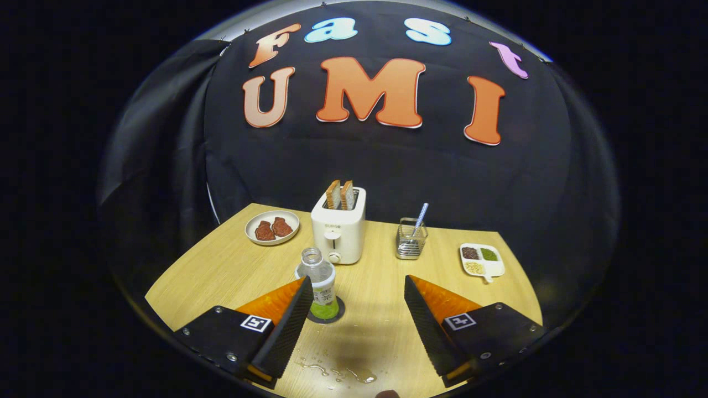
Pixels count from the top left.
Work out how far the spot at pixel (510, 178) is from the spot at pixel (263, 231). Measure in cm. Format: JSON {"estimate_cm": 86.7}
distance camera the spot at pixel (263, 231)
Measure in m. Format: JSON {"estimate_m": 0.511}
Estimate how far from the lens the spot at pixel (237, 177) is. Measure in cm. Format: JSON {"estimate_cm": 72.7}
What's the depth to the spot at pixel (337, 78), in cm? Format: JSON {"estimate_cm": 43.7}
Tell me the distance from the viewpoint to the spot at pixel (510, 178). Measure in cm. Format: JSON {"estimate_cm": 47.0}
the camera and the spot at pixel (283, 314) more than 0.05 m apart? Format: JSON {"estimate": true}
